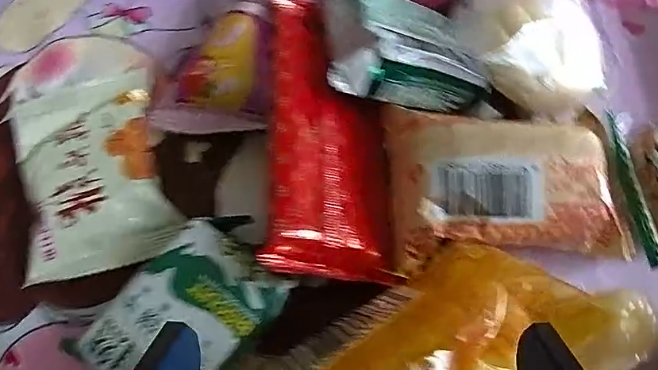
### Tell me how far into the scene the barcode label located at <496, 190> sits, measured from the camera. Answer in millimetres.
Depth: 159 mm.

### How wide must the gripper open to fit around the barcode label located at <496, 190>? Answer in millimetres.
About 20 mm.

